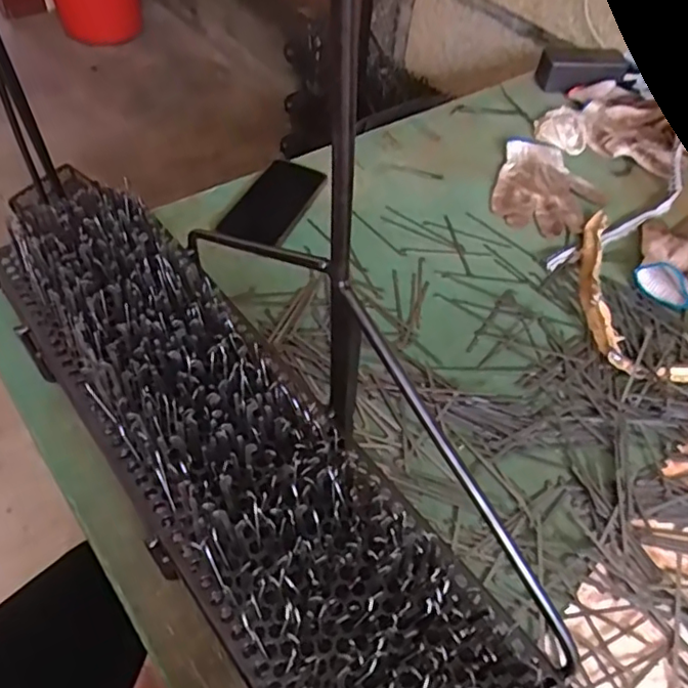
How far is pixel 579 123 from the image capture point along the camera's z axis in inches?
35.38

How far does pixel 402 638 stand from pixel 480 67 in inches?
50.56

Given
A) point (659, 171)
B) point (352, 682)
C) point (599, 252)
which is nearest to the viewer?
point (352, 682)

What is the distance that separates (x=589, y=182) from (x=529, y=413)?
0.412m

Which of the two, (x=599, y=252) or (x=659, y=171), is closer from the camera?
(x=599, y=252)

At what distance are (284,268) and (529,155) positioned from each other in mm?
417

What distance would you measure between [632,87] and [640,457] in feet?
2.332

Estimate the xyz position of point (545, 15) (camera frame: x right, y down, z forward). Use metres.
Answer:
(0.385, -0.628, 1.162)

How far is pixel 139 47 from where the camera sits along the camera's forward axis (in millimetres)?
2127

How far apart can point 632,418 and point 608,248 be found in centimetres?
24.9

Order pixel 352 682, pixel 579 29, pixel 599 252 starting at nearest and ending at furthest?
pixel 352 682
pixel 599 252
pixel 579 29

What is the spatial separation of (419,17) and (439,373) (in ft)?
3.771

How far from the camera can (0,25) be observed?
222.6 cm

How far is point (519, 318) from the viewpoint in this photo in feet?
2.156

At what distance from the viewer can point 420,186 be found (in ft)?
2.646

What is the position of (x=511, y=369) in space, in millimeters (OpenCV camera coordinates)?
(169, 25, 614)

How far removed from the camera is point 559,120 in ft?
2.951

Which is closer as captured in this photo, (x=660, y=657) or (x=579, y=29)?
(x=660, y=657)

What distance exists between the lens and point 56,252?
0.476 m

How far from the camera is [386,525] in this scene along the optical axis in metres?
0.356

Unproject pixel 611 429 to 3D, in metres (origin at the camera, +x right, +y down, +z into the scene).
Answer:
(0.251, 0.080, 0.569)

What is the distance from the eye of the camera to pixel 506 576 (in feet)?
1.560

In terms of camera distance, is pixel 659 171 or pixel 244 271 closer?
pixel 244 271
